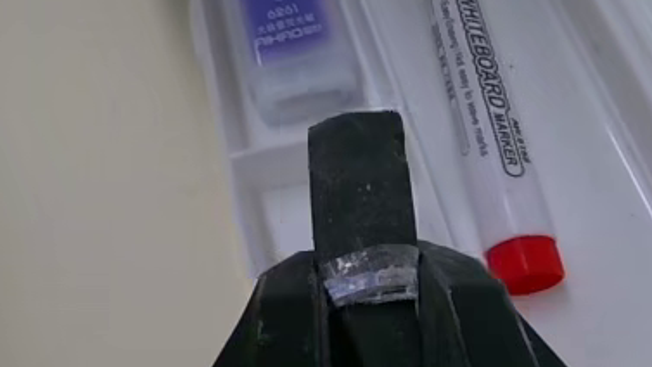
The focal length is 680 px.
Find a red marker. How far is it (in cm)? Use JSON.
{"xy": [505, 194], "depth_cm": 13.3}
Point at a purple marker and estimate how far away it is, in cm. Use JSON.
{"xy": [286, 26], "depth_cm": 15.7}
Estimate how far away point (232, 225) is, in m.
0.15
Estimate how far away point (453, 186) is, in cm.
13.9
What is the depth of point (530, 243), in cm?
12.7
